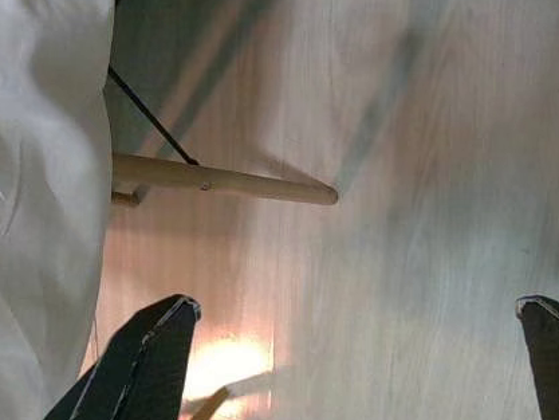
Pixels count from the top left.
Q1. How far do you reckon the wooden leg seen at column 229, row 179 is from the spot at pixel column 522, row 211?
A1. 30.8 cm

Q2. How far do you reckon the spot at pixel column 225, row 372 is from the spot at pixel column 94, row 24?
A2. 69.8 cm

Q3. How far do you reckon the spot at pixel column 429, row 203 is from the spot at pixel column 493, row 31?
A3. 19.3 cm

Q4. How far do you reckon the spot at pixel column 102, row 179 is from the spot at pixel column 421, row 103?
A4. 44.4 cm

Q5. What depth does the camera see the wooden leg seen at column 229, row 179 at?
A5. 55.2 cm

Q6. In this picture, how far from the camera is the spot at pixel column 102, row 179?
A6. 24.9 cm

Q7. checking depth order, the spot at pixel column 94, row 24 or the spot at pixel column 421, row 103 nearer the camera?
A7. the spot at pixel column 94, row 24

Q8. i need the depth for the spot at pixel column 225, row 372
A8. 83.7 cm

